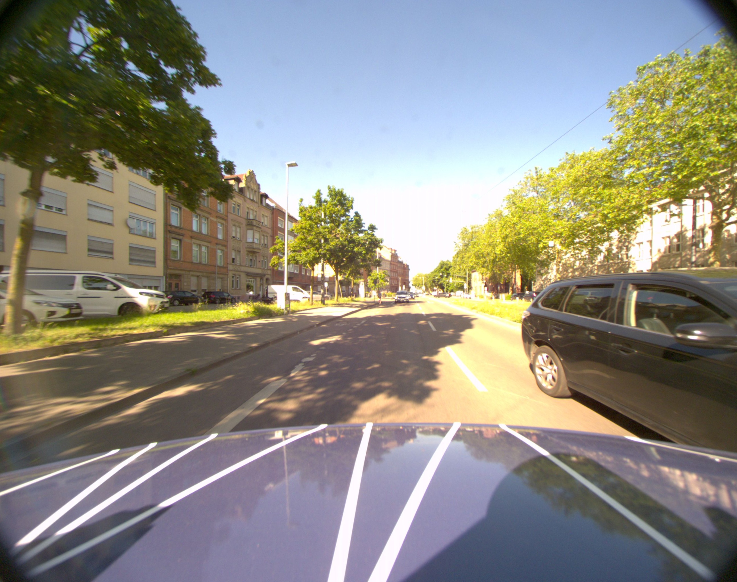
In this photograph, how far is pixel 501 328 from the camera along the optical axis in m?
11.6

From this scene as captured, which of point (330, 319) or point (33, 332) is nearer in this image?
point (33, 332)

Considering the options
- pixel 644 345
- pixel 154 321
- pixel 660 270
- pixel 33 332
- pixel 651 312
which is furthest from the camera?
pixel 660 270

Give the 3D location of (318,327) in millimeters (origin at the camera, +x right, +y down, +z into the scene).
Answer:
(-2371, 1549, 11862)

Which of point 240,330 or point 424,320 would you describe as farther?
point 424,320

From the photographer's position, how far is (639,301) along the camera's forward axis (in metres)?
2.82

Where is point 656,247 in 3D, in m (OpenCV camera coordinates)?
(33.15, -5.31, 29.92)

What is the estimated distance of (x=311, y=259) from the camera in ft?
59.5

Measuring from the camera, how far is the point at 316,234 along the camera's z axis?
19.2 m

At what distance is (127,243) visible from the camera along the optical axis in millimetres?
22448

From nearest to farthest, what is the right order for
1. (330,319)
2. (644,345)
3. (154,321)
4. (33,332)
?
1. (644,345)
2. (33,332)
3. (154,321)
4. (330,319)

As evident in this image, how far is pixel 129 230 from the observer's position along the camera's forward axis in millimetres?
22585

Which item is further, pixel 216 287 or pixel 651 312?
pixel 216 287

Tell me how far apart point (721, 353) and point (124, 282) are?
1671cm

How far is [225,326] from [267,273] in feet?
118

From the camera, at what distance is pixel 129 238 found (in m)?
22.7

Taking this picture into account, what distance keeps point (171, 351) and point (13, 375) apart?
2358 mm

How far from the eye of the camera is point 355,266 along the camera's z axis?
1211 inches

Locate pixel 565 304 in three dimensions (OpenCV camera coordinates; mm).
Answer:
(2646, 142, 3504)

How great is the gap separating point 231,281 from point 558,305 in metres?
38.9

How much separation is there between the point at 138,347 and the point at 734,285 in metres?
42.0

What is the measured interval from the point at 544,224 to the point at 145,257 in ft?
131

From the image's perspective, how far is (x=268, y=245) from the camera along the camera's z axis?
144ft
